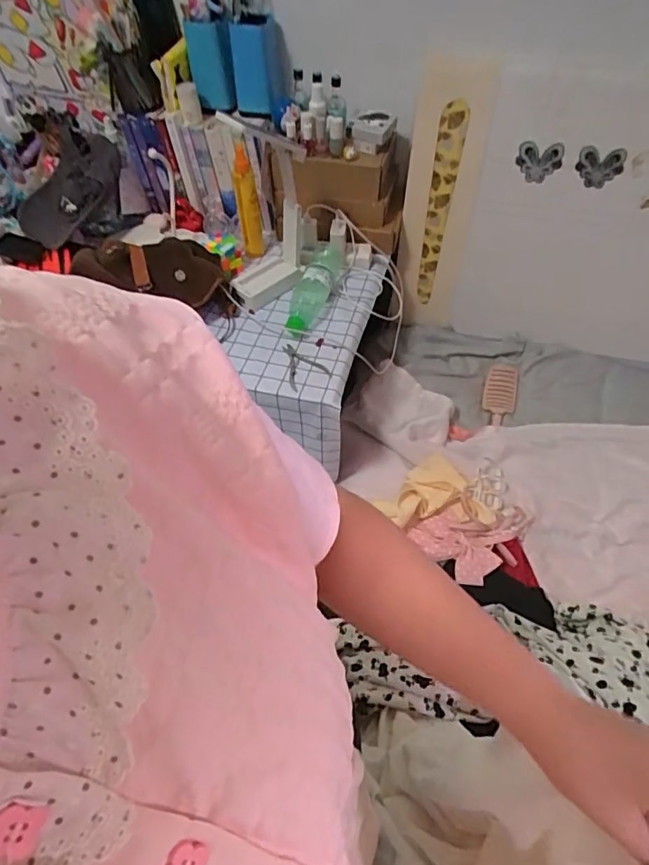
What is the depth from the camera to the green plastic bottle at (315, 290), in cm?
99.3
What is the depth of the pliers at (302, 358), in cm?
89.4
